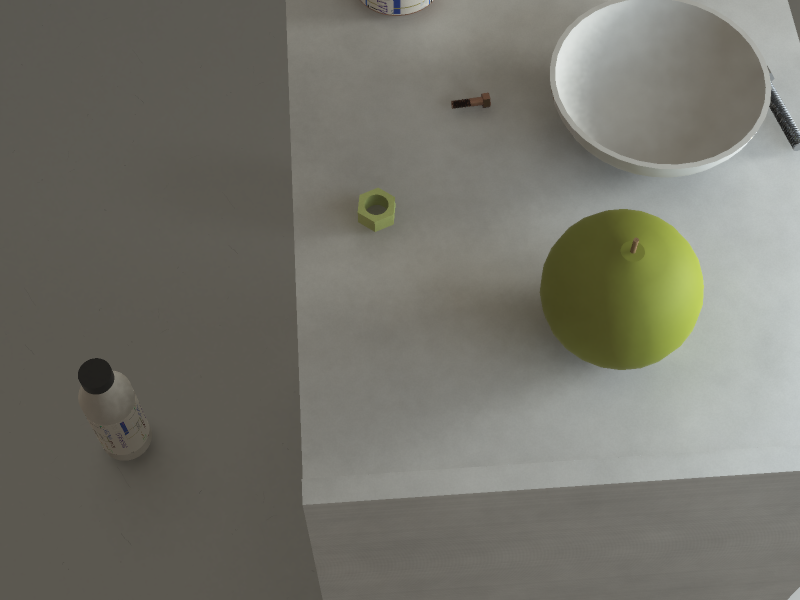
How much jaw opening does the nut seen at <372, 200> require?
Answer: 1.9 cm.
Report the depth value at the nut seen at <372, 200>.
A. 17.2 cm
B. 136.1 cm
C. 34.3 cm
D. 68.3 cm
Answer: D
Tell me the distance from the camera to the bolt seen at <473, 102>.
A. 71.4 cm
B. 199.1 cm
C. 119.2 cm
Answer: A
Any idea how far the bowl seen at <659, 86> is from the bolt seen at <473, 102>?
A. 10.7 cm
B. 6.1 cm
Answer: A
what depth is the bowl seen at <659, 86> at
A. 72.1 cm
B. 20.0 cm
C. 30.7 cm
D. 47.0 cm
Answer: A
